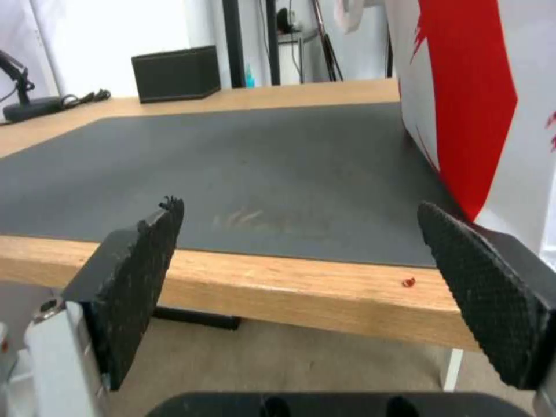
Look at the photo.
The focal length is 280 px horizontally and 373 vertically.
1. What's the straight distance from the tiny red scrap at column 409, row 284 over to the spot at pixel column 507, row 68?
0.102 m.
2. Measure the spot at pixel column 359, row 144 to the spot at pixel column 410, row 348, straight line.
0.941 m.
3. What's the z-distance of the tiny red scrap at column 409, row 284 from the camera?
0.177 m.
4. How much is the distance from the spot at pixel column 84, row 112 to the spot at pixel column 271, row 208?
0.780 m.
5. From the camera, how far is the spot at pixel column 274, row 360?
1.088 m.
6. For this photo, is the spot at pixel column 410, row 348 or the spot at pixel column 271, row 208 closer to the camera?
The spot at pixel column 271, row 208.
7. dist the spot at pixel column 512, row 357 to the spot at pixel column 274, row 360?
1.099 m.
